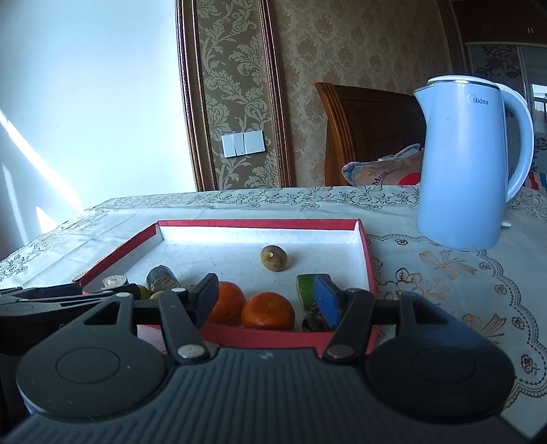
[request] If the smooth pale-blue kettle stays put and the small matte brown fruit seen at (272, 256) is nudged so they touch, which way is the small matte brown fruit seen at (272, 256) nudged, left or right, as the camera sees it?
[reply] Right.
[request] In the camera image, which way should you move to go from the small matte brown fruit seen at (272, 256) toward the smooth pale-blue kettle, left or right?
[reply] Right.
